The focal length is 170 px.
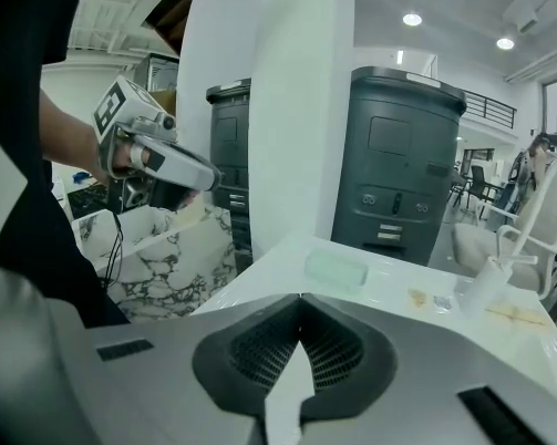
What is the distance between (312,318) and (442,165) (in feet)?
2.458

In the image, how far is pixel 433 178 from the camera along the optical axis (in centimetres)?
46.8

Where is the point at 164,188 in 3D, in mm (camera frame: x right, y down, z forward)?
(-150, -41, 199)

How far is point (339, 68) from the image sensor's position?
0.287m

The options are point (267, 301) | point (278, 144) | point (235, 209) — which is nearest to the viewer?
point (267, 301)

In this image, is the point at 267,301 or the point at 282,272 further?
the point at 282,272

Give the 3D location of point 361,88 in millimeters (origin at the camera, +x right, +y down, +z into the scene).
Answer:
(283, -485, 444)

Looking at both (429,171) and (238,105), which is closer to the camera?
(429,171)

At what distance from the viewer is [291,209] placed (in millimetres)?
426

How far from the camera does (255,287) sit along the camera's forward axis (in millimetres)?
283

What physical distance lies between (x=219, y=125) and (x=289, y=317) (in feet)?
3.330

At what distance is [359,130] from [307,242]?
457mm

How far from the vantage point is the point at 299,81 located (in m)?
0.292

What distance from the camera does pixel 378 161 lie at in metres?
0.520

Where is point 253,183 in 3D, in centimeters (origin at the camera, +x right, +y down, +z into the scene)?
(-7.3, -10.9, 46.3)

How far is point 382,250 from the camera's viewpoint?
2.107 feet

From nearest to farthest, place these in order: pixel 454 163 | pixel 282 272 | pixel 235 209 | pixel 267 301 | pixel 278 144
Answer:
pixel 267 301 → pixel 282 272 → pixel 278 144 → pixel 454 163 → pixel 235 209

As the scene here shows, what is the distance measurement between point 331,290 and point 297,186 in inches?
9.61

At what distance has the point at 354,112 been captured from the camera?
49.0cm

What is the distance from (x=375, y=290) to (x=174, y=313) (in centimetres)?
55.1

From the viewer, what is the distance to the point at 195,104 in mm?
912

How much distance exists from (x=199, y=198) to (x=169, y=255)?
213mm

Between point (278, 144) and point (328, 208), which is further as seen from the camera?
point (328, 208)
